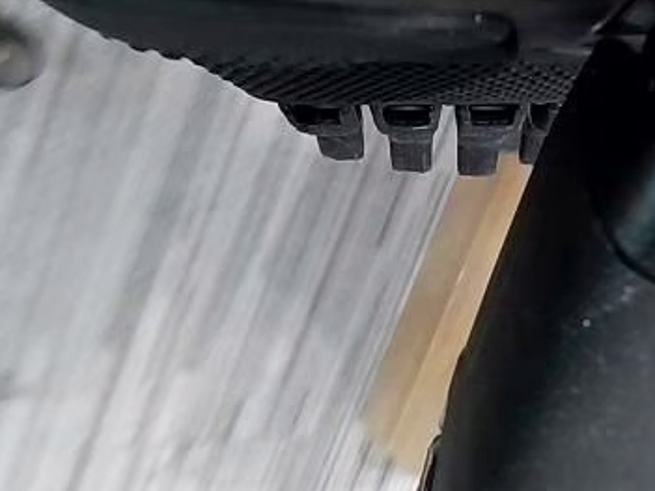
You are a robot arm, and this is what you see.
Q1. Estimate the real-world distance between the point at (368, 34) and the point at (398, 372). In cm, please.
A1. Roughly 91.2cm in a straight line.

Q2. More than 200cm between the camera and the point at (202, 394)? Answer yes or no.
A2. No

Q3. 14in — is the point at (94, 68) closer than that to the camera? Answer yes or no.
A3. No

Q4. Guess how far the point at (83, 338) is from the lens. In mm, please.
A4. It's roughly 711mm from the lens.

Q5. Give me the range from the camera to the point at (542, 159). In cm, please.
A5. Maybe 6.5cm.

